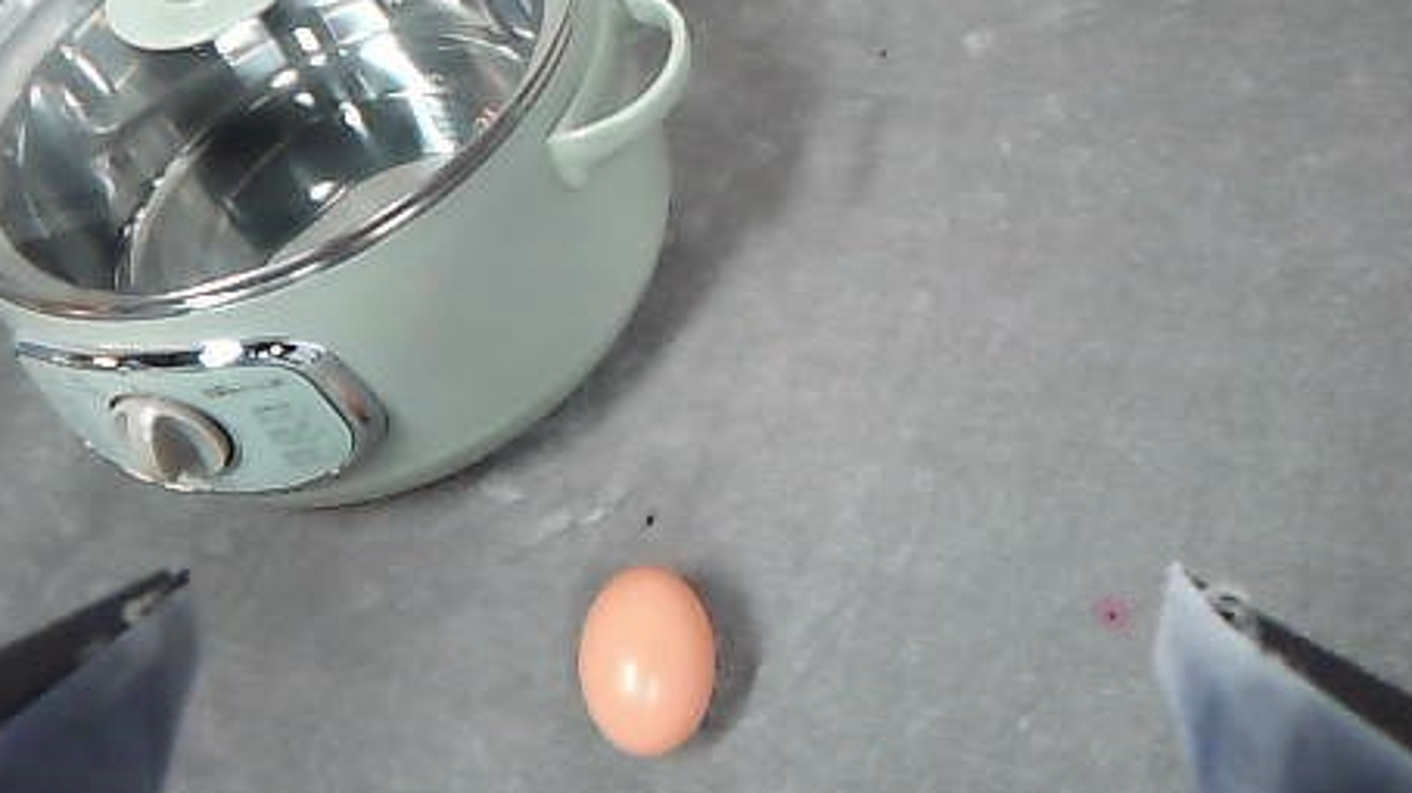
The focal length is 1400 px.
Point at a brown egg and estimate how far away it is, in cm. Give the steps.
Location: (648, 635)
Edge pixels: (646, 567), (646, 754)
Span in pixels = 754 − 567 = 187 px
Actual span ≈ 5.7 cm
Depth = focal length × actual span / span in pixels = 1400 × 5.7 / 187 = 42.7 cm
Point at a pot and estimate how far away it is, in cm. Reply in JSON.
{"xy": [297, 153], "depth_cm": 56.6}
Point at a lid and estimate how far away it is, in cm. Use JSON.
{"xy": [262, 60], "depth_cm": 54.1}
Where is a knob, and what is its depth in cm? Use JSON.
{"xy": [178, 449], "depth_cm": 44.5}
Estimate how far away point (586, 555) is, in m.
0.488
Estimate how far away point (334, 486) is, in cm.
47.1
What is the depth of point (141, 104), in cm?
53.5
